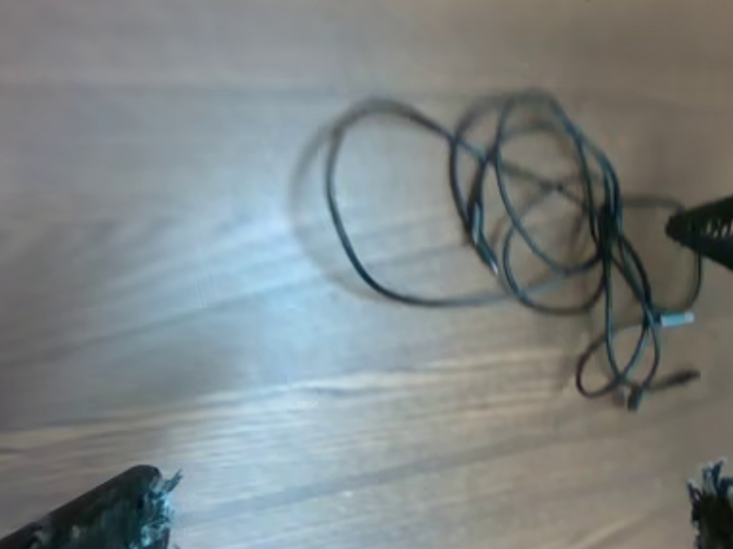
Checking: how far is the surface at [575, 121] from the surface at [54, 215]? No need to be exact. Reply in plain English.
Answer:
About 407mm, straight-line.
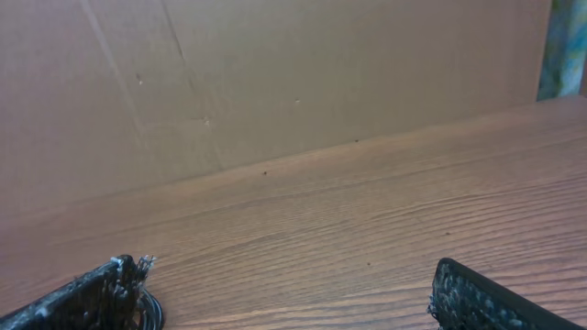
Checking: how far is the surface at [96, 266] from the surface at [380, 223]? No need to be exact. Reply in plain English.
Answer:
About 420mm, straight-line.
